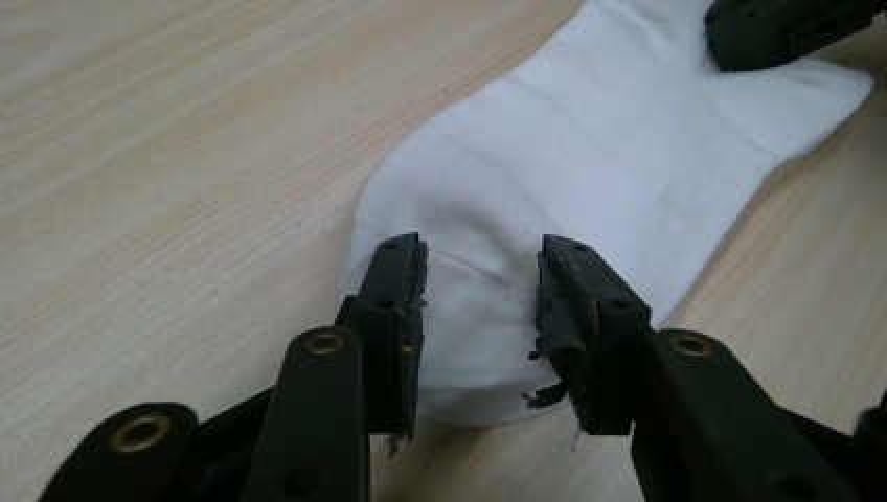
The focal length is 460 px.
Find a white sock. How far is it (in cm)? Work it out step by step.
Location: (613, 149)
Edges: (512, 69), (681, 295)
Size in the image = sqrt((681 - 512)^2 + (295 - 69)^2) = 282 px
Actual size: about 8.6 cm
Distance = focal length * actual size / size in the image = 460 * 8.6 / 282 = 14.0 cm
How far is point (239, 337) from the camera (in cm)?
10.7
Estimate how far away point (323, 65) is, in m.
0.146
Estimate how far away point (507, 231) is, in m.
0.104
